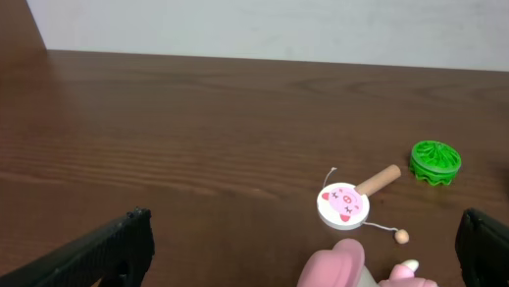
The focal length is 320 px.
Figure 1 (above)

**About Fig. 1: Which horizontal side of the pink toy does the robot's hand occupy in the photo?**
left

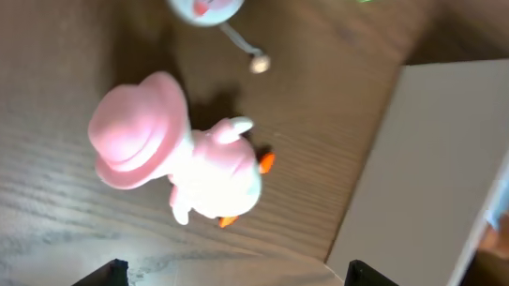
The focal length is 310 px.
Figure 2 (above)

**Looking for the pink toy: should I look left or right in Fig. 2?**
left

